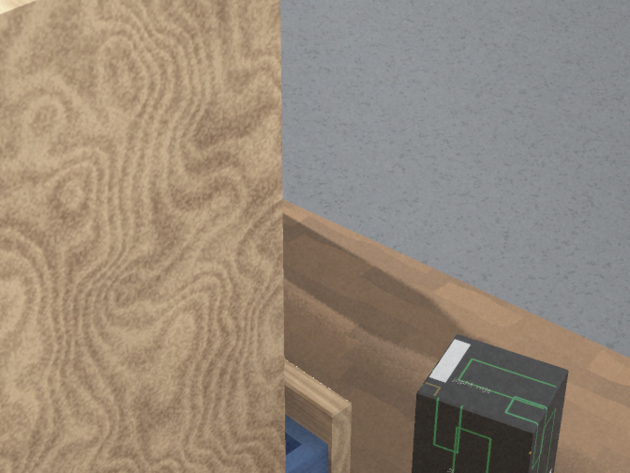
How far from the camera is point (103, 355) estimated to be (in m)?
0.430

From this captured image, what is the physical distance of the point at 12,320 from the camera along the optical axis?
39.5cm

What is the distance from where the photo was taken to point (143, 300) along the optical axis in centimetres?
43.3

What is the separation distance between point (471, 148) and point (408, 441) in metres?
1.930

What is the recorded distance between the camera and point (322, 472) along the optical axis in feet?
1.981

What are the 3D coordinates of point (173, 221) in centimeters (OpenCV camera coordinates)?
(-4.3, -0.4, 42.7)

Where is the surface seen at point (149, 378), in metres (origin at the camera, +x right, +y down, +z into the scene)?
(-0.054, 0.046, 0.451)

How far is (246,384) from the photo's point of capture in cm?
49.2

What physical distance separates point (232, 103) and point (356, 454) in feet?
1.120

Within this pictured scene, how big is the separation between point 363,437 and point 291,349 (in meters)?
0.081

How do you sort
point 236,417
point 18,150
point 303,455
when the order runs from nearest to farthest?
point 18,150 → point 236,417 → point 303,455

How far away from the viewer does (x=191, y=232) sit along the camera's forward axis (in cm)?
43.5

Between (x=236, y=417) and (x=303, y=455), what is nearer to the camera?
(x=236, y=417)

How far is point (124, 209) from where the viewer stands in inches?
16.10

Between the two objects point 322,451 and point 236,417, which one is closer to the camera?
point 236,417

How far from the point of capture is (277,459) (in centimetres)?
52.8

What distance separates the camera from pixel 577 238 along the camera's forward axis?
7.853ft

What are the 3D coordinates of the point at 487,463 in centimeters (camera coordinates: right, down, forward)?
(6.2, 8.1, 49.9)

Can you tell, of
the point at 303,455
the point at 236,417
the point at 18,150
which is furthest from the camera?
the point at 303,455

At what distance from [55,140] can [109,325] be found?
72mm

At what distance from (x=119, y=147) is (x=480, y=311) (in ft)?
1.498

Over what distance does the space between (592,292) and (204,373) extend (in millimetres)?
1867

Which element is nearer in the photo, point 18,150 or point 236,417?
point 18,150
